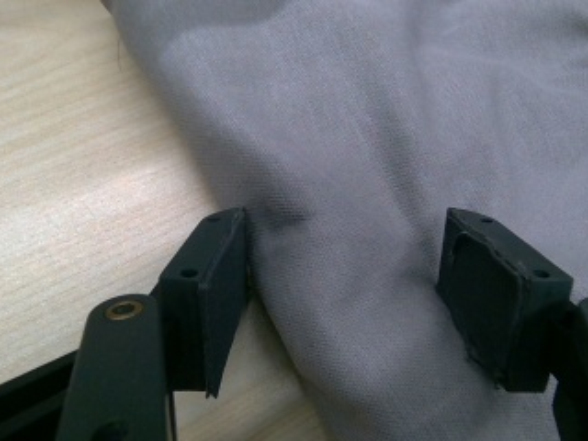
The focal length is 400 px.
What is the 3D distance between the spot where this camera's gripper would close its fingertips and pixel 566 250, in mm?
69

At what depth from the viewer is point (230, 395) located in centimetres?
9.9

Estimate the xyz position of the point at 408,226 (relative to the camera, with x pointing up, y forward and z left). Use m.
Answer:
(-0.002, 0.101, -0.029)

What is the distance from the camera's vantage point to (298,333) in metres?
0.085

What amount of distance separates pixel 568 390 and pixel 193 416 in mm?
79

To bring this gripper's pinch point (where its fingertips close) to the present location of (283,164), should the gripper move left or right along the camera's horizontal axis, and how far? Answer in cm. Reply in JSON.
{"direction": "left", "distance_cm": 1.7}

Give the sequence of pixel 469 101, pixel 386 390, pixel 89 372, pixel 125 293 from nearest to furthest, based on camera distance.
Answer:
1. pixel 89 372
2. pixel 386 390
3. pixel 125 293
4. pixel 469 101

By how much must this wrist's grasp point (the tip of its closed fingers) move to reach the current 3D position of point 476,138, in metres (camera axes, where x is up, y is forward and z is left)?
(0.034, 0.011, -0.043)

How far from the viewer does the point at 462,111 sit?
0.126 m

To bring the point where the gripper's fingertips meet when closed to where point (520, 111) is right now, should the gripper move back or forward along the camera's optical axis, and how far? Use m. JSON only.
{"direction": "forward", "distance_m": 0.028}

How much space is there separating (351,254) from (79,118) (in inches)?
3.70

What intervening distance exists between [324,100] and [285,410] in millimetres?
77

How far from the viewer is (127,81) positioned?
0.433 feet

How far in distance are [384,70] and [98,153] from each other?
8.6cm

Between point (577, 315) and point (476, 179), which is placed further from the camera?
point (476, 179)

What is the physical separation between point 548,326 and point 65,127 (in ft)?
0.443

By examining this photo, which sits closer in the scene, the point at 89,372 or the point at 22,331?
the point at 89,372

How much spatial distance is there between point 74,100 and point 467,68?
13.2 centimetres

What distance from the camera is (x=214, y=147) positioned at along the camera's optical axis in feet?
0.307

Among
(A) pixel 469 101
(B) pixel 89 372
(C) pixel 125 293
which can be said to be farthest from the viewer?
(A) pixel 469 101

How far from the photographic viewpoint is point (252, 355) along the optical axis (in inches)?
3.89

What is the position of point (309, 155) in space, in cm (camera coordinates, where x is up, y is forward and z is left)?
(1.5, 9.4, -0.4)

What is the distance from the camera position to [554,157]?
5.43 inches

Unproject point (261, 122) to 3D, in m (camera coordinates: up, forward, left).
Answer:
(0.023, 0.093, 0.007)

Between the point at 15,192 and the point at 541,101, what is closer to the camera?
the point at 15,192

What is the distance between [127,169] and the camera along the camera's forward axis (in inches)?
4.70

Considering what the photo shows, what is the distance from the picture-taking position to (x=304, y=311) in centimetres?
8.6
